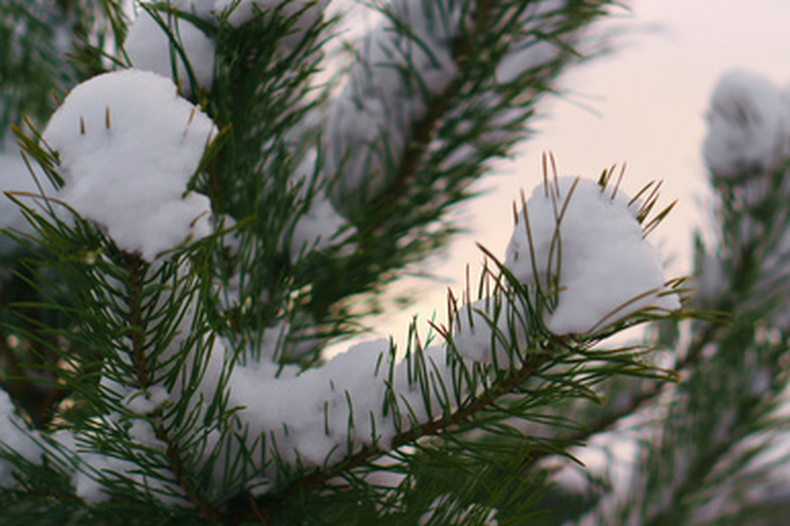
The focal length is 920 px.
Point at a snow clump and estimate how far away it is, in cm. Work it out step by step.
Position in the image: (134, 160)
Endpoints: (97, 76), (170, 248)
Span in the image = √((170 - 97)² + (248 - 76)²) = 187 px
Physical span ≈ 7.0 cm
Distance from the camera = focal length · physical span / span in the image = 920 · 7.0 / 187 = 34.4 cm
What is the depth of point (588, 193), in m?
0.378
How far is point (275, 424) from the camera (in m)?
0.464
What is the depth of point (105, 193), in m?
0.336
